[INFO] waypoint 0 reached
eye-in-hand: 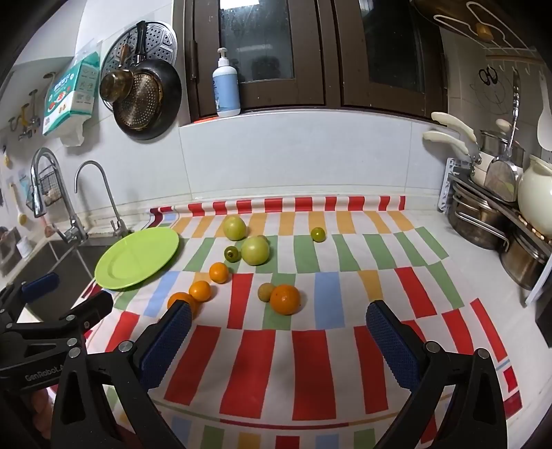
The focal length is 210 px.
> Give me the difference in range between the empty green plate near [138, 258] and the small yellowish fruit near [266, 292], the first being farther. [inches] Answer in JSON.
{"answer_in": 4.3}
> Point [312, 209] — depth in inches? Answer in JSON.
{"answer_in": 20.8}
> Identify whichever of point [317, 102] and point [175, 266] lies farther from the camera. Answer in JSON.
{"answer": "point [317, 102]"}
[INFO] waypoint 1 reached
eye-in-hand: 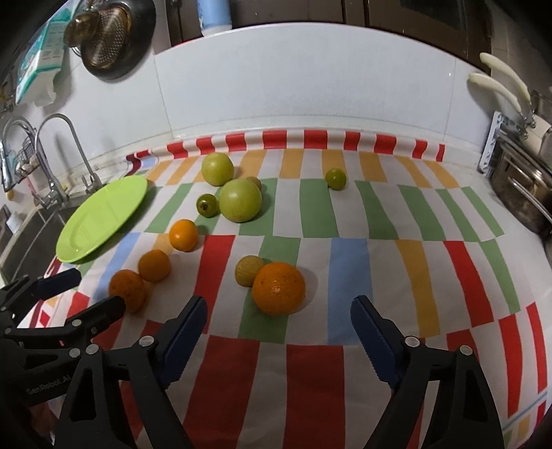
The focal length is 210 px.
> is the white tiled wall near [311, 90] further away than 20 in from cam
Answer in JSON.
{"answer": false}
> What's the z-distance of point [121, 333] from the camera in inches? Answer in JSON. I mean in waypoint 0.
{"answer_in": 9.3}
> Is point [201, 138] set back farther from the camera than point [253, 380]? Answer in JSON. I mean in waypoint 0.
{"answer": true}
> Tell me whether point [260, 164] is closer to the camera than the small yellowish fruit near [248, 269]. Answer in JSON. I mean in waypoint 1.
{"answer": false}
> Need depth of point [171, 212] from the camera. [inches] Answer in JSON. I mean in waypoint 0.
{"answer_in": 21.8}
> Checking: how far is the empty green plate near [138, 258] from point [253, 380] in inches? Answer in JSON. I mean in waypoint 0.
{"answer_in": 14.4}
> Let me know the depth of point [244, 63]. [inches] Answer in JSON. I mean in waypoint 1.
{"answer_in": 10.9}
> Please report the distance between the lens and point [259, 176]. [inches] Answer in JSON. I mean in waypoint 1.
{"answer_in": 12.3}
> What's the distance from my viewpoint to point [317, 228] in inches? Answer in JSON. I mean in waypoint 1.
{"answer_in": 8.9}
